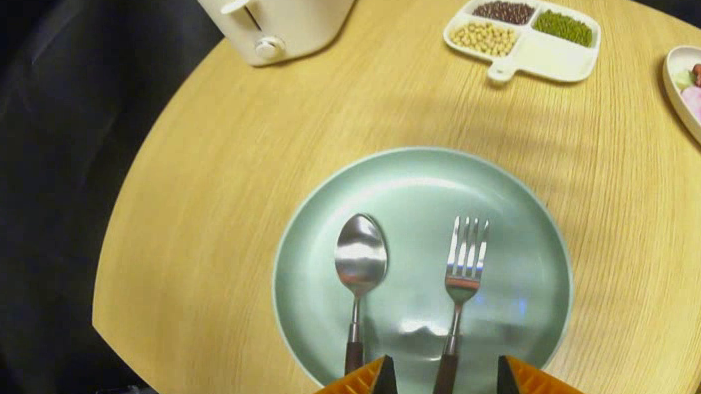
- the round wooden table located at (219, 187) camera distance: 35 centimeters
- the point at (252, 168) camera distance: 34 centimeters
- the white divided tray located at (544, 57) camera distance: 27 centimeters
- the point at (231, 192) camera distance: 34 centimeters
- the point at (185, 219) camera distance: 35 centimeters
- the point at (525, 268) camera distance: 20 centimeters
